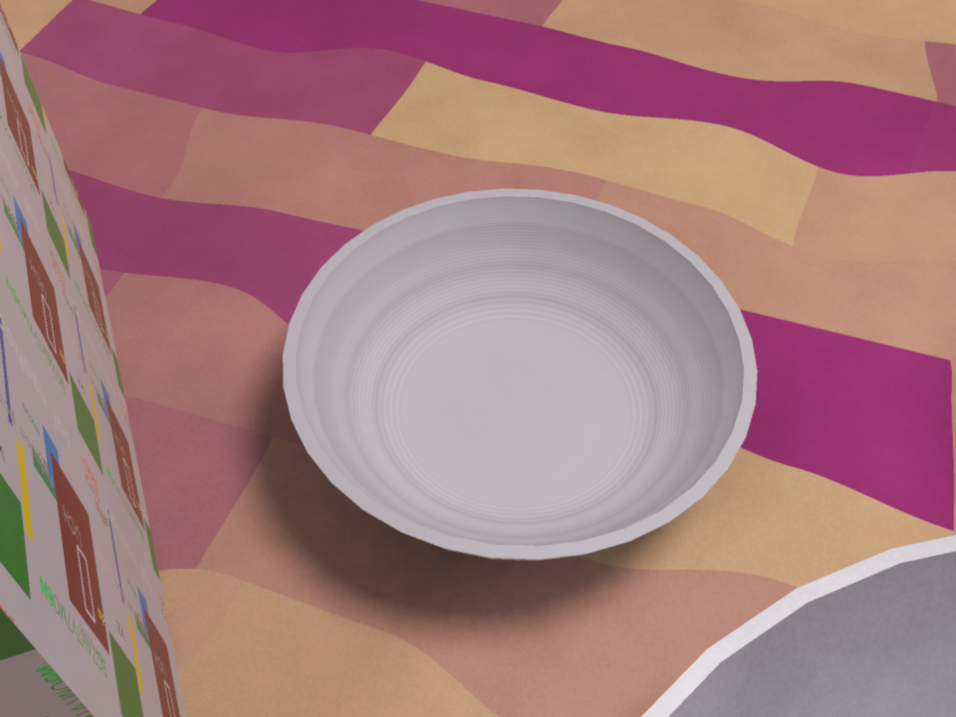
In camera coordinates, pixel (476, 89) has a depth of 34.5 cm.
Going straight from pixel (2, 351) to the bowl at (519, 373) covers 14.5 cm.
The bowl at (519, 373) is at a depth of 26.1 cm.
The difference in camera distance, pixel (511, 328) minus pixel (2, 351), is 13.2 cm.
Between pixel (528, 100) and pixel (555, 319), the nearer to the camera turns out to be pixel (555, 319).
Taking depth into account, pixel (528, 100) and pixel (476, 89) are 1.9 cm apart.
From the look of it, pixel (663, 286) is 26.0 cm from the camera.
